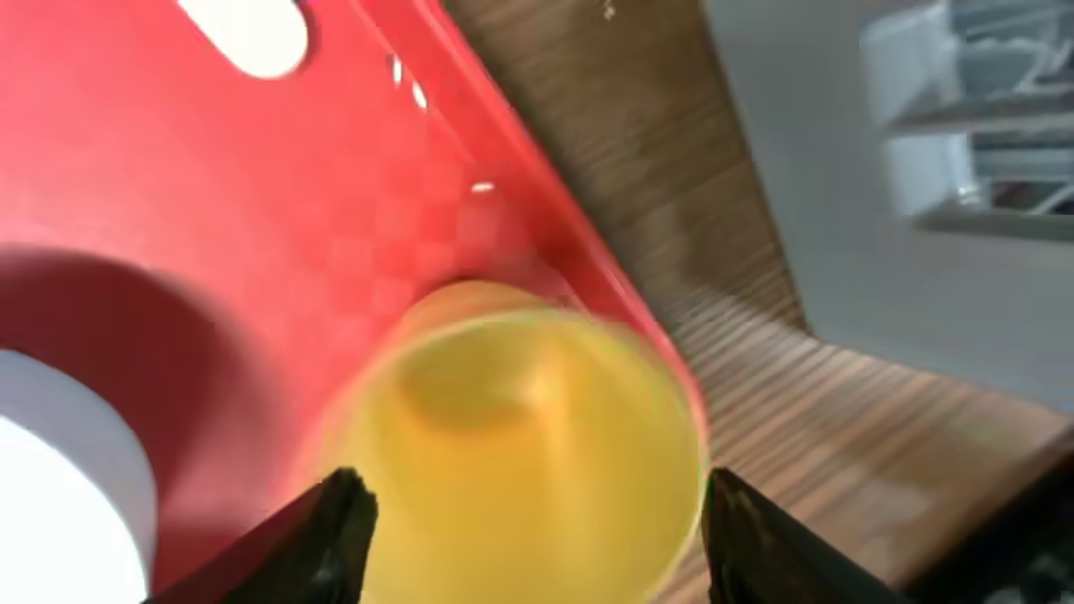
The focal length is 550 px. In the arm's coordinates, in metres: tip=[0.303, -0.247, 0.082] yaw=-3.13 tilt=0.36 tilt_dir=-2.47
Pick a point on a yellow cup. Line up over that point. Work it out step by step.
Yellow cup: pixel (516, 435)
Spot straight below the gripper: (465, 363)
Offset right in the image ≈ 0.012 m
Offset up in the image ≈ -0.018 m
Image right, in the arm's axes = (cos(yaw), sin(yaw)) = (cos(-3.13), sin(-3.13)) = (-1.000, -0.012)
Image up, in the arm's axes = (-sin(yaw), cos(yaw)) = (0.012, -1.000)
Move = offset right * image right + offset up * image up = 0.012 * (-1.000, -0.012) + (-0.018) * (0.012, -1.000) = (-0.012, 0.018) m
Target = tip + move = (0.303, -0.247) + (-0.012, 0.018) = (0.291, -0.229) m
Length of the move = sqrt((-0.012)^2 + 0.018^2) = 0.022 m
Already lined up (within 0.02 m)? 0.022 >= 0.02, so no
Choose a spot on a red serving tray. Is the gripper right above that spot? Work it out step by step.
Red serving tray: pixel (240, 210)
Spot straight below the gripper: (465, 363)
Offset right in the image ≈ -0.058 m
Offset up in the image ≈ 0.045 m
Image right, in the arm's axes = (cos(yaw), sin(yaw)) = (cos(-3.13), sin(-3.13)) = (-1.000, -0.012)
Image up, in the arm's axes = (-sin(yaw), cos(yaw)) = (0.012, -1.000)
Move = offset right * image right + offset up * image up = -0.058 * (-1.000, -0.012) + 0.045 * (0.012, -1.000) = (0.059, -0.044) m
Target = tip + move = (0.303, -0.247) + (0.059, -0.044) = (0.362, -0.291) m
Length of the move = sqrt(0.059^2 + (-0.044)^2) = 0.074 m
Lined up (within 0.02 m)? 0.074 >= 0.02, so no
